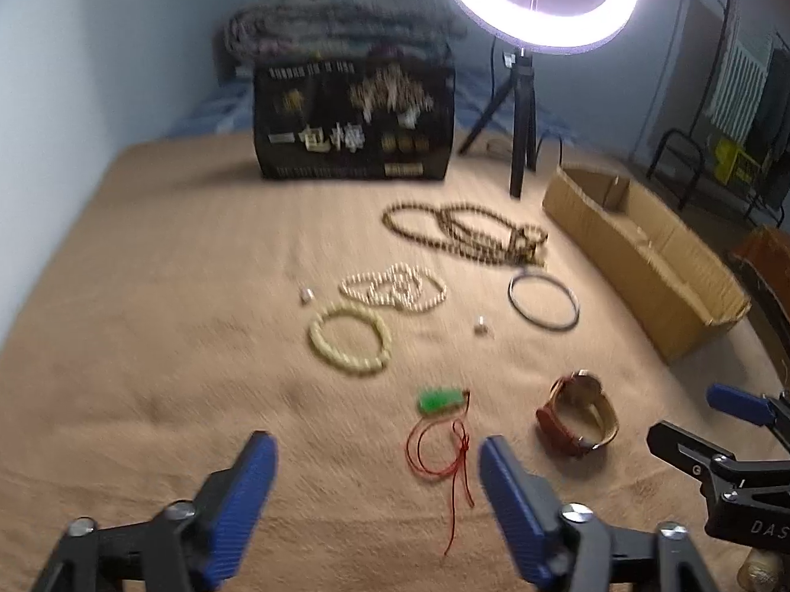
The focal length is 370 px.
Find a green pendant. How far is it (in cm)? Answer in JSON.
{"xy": [432, 400], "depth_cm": 23.8}
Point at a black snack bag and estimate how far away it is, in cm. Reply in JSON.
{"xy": [370, 120], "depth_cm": 37.0}
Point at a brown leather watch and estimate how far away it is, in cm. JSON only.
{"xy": [580, 390], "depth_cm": 23.4}
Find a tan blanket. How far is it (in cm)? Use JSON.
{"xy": [157, 342], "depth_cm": 25.3}
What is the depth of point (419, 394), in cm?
24.2
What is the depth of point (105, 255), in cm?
31.3
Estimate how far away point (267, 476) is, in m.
0.100
